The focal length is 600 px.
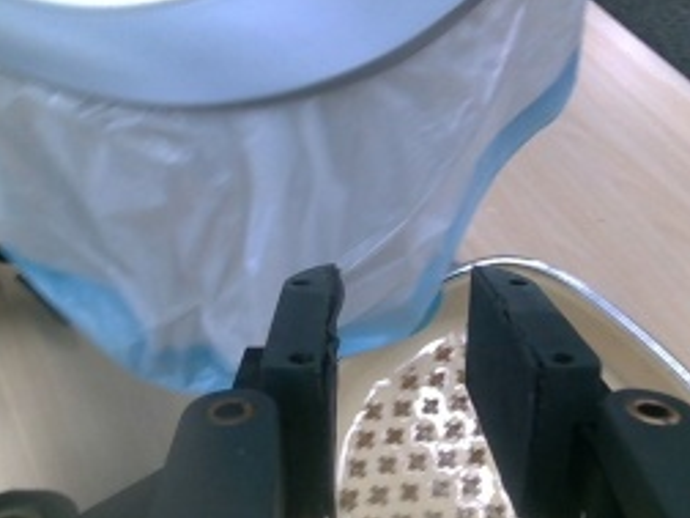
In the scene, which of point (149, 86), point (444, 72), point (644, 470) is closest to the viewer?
point (644, 470)

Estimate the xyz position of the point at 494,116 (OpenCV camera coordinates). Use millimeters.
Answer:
(48, -45, 190)

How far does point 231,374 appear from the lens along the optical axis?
215 mm

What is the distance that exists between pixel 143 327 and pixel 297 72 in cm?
11.9

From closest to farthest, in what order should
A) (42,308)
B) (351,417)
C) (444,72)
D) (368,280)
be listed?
(444,72) → (368,280) → (351,417) → (42,308)

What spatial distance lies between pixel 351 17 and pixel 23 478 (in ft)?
1.028

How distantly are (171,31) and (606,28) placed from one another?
458mm

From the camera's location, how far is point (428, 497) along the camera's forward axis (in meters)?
0.215

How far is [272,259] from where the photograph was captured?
153 millimetres

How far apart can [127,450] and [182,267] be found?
0.193 meters

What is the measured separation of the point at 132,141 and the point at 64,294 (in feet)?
0.334

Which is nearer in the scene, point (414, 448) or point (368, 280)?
point (368, 280)

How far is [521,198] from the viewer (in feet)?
1.331

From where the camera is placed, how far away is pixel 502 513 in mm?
211

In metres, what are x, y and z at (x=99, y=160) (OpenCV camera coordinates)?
(-0.061, -0.025, 0.150)

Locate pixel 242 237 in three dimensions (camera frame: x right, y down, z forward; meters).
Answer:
(-0.026, -0.006, 0.155)

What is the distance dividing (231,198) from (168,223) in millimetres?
25

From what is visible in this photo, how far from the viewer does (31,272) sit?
213mm

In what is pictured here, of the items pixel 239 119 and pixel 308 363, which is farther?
pixel 239 119

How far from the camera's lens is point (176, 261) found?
7.09 inches

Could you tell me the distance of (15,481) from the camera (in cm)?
32.2

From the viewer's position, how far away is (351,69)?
12.7 centimetres

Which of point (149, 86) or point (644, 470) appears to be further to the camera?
point (149, 86)
